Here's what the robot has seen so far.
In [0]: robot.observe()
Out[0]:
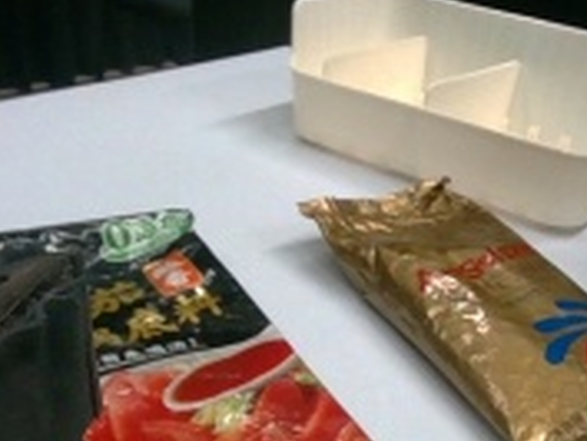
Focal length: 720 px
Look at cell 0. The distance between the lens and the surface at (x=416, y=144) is 17.2in.
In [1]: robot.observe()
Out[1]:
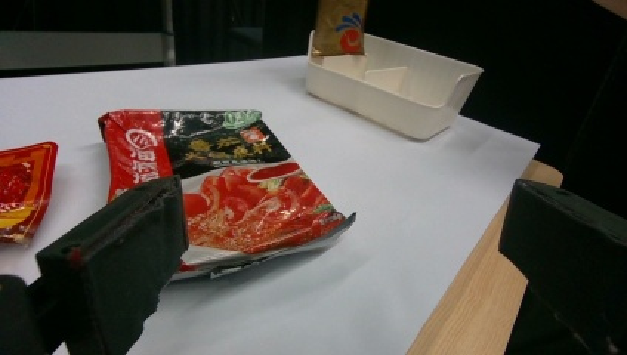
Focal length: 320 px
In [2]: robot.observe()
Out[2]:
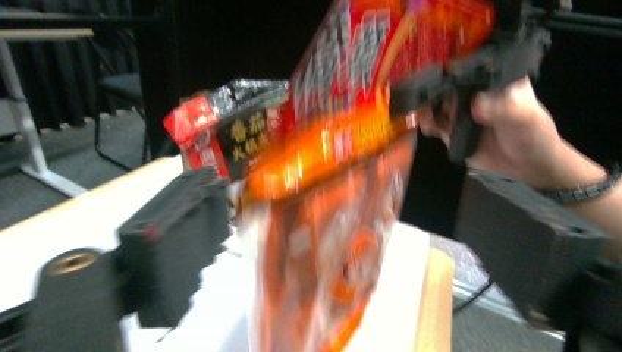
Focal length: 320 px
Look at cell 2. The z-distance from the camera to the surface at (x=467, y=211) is 3.6in.
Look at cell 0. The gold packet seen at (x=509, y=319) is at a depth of 10.9in.
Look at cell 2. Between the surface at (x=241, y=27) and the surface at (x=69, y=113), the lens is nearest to the surface at (x=241, y=27).
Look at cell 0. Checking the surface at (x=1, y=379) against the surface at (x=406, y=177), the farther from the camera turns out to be the surface at (x=406, y=177).
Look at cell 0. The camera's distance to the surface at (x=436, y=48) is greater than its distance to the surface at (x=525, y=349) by 11.2in.
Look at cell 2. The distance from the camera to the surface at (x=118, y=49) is 56.8in.
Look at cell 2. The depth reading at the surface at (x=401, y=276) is 17.1in.
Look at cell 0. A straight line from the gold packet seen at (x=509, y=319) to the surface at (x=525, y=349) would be 0.7in long.
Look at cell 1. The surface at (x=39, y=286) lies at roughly 2.1in from the camera.
